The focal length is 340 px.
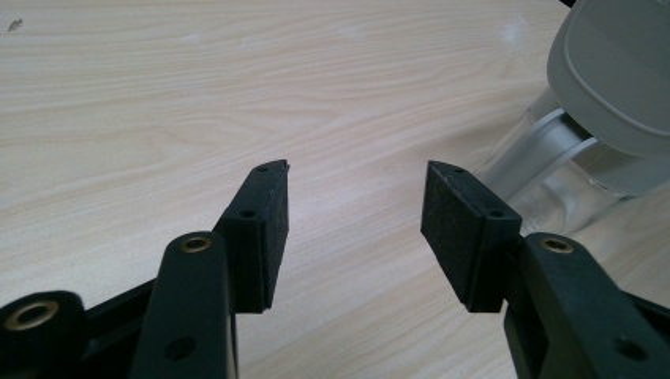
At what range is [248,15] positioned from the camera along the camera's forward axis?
309mm

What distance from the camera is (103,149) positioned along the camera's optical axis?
193 millimetres

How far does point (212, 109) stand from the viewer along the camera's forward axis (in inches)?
9.06

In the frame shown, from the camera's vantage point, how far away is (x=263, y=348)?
152 millimetres

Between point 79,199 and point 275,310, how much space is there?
0.114m

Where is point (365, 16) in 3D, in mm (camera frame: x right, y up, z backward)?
(35, 184, -363)

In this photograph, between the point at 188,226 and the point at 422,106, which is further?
the point at 422,106

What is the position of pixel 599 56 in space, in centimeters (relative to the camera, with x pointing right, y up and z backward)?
(10.9, 5.5, -13.9)

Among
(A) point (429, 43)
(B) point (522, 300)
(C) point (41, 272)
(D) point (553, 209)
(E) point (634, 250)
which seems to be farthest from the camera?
(A) point (429, 43)

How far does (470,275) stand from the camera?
0.084m

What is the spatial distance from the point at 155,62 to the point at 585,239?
13.07 inches

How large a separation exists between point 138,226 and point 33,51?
15.6cm

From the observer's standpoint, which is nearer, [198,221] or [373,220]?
[198,221]

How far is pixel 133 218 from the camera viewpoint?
17.3 centimetres

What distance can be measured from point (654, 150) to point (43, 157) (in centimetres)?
28.6

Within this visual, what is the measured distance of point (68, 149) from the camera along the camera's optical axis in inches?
7.39

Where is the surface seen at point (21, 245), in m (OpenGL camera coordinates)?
(-0.141, -0.026, -0.153)

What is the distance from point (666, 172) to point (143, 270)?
24.5cm

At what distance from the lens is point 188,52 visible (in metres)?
0.259

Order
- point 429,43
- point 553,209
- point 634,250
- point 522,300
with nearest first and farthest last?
point 522,300
point 553,209
point 634,250
point 429,43

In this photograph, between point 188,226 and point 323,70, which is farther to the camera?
point 323,70

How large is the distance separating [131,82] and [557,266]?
0.255 m

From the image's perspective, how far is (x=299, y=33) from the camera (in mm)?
310
